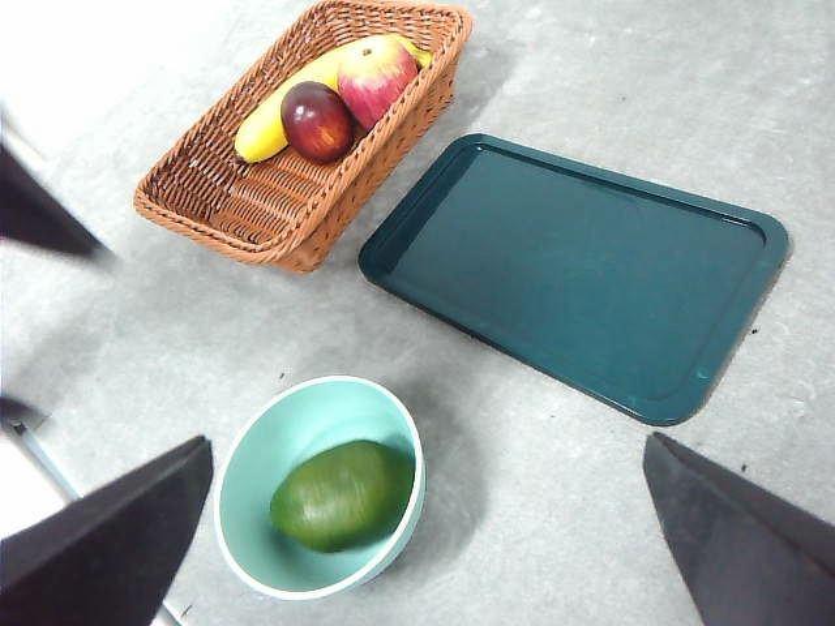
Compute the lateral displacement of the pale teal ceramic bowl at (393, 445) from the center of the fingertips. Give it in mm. 21 to the left
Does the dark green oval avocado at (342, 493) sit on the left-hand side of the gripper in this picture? yes
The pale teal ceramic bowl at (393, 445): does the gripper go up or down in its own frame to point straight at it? down
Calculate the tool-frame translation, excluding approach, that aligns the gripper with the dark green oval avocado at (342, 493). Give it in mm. 45 to the left; 128 down
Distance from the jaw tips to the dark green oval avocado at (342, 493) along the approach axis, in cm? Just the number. 14.8
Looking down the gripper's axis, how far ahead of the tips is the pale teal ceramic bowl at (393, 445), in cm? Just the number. 19.5
